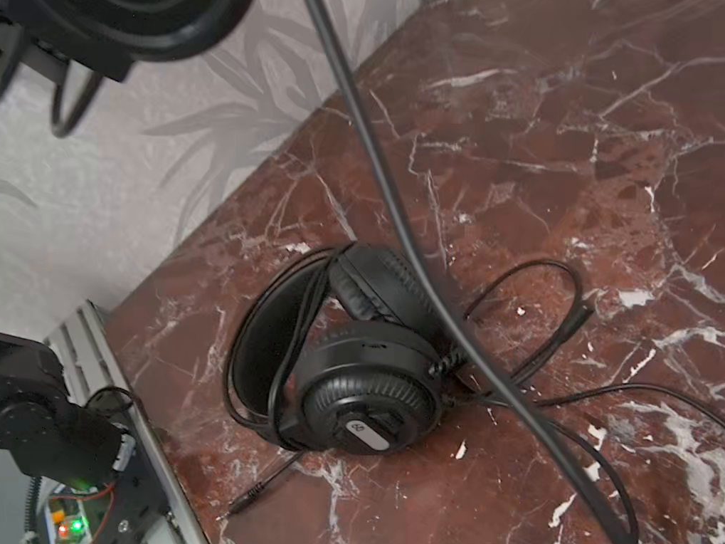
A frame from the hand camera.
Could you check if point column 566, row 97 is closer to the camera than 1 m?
yes

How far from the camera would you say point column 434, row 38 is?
about 0.722 m

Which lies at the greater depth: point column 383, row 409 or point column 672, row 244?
point column 672, row 244

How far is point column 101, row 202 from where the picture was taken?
about 0.700 m

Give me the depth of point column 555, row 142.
about 0.474 m

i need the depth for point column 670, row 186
about 0.380 m

